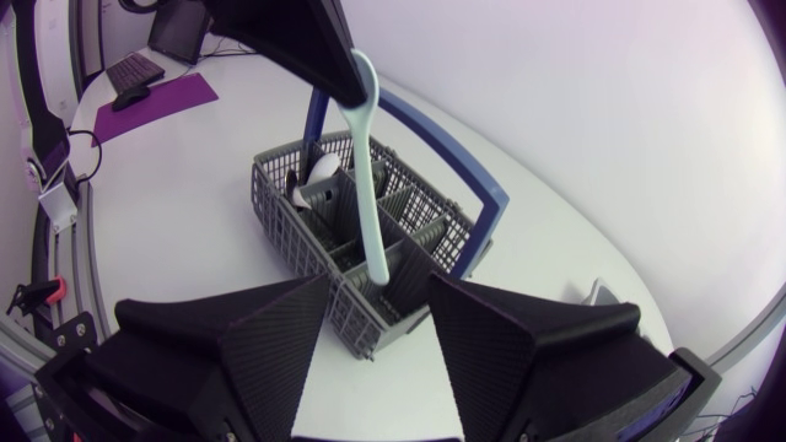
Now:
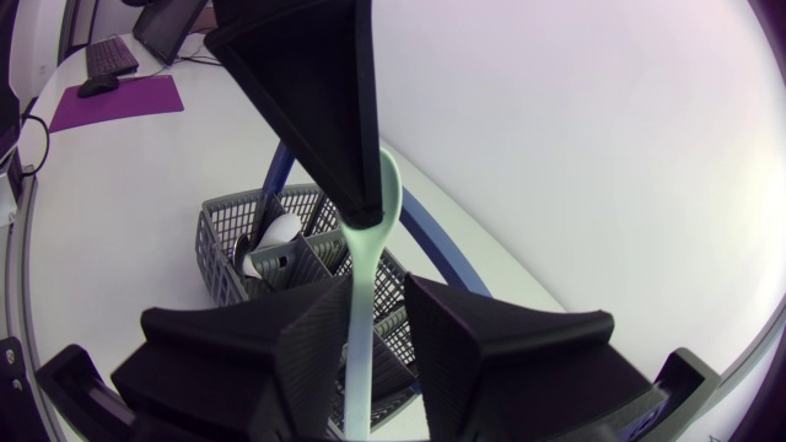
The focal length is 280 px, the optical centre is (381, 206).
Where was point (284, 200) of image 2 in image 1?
[324, 147]
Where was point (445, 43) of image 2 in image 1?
out of view
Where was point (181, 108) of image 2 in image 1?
[216, 97]
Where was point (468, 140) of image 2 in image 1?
[491, 81]
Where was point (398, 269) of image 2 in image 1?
[425, 185]
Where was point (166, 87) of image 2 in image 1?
[196, 83]
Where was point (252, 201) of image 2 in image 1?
[296, 151]
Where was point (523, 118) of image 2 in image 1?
[539, 53]
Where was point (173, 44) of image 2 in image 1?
[193, 45]
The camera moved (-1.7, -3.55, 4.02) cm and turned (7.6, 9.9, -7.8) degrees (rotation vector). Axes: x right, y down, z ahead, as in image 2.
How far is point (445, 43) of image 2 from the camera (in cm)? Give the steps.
In image 1: out of view, so can't triangulate
Depth ≈ 66.8 cm
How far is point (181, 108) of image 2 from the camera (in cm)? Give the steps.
In image 1: (216, 97)
Lens distortion: too large to triangulate
Depth ≈ 47.5 cm
